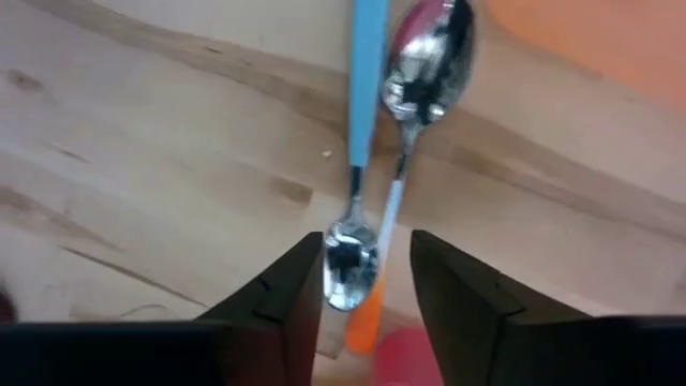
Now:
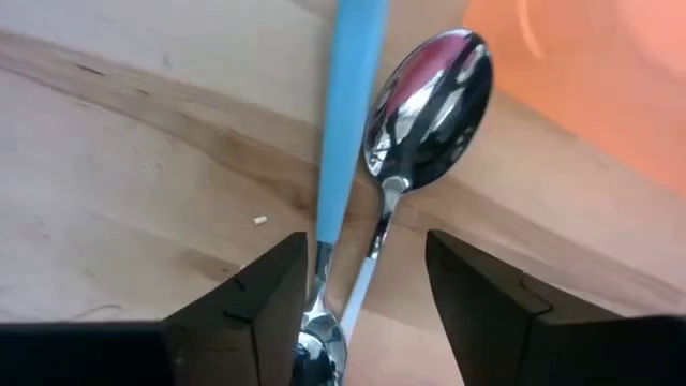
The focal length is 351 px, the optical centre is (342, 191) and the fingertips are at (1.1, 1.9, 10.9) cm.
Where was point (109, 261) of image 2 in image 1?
[224, 186]
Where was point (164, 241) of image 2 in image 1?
[260, 172]
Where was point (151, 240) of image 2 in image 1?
[251, 171]
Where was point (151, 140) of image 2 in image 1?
[252, 98]
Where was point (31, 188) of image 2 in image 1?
[177, 136]
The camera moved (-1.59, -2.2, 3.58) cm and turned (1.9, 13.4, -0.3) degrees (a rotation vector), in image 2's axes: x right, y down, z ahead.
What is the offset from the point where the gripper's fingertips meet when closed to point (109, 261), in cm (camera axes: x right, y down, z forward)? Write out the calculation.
Match in image 1: (224, 186)
Lens distortion: small
Without the rotation = (224, 186) rotated by (-1.9, -13.4, 0.3) degrees = (123, 197)
Shift in y = 197 − 261 = -64 px
Pixels from centre = 197 − 191 = 6 px
Depth = (focal length × move down − pixels from centre × move ahead) ÷ shift = (351 × (-2.2) − 6 × 3.58) ÷ (-64) = (-772.2 − 21.48) ÷ (-64) = -793.68 ÷ (-64) = 12.4 cm
Right of the camera = (x − centre x) × depth ÷ focal length = (109 − 342) × 12.4 ÷ 351 = -8.2 cm
Down from the camera = (y − centre y) × depth ÷ focal length = (261 − 191) × 12.4 ÷ 351 = 2.5 cm
Offset = (right, down, depth) − fingertips = (-8.2, 2.5, 12.4) − (1.1, 1.9, 10.9) = (-9.3, 0.6, 1.5) cm
Between the fingers? no
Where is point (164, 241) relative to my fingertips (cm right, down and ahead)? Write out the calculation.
Match in image 1: (260, 172)
Lens distortion: small
Without the rotation = (260, 172) rotated by (-1.9, -13.4, 0.3) degrees = (167, 182)
Shift in y = 182 − 241 = -59 px
Pixels from centre = 182 − 191 = -9 px
Depth = (focal length × move down − pixels from centre × move ahead) ÷ shift = (351 × (-2.2) − (-9) × 3.58) ÷ (-59) = (-772.2 − (-32.22)) ÷ (-59) = -739.98 ÷ (-59) = 12.5 cm
Right of the camera = (x − centre x) × depth ÷ focal length = (164 − 342) × 12.5 ÷ 351 = -6.3 cm
Down from the camera = (y − centre y) × depth ÷ focal length = (241 − 191) × 12.5 ÷ 351 = 1.8 cm
Offset = (right, down, depth) − fingertips = (-6.3, 1.8, 12.5) − (1.1, 1.9, 10.9) = (-7.4, -0.1, 1.6) cm
Between the fingers? no
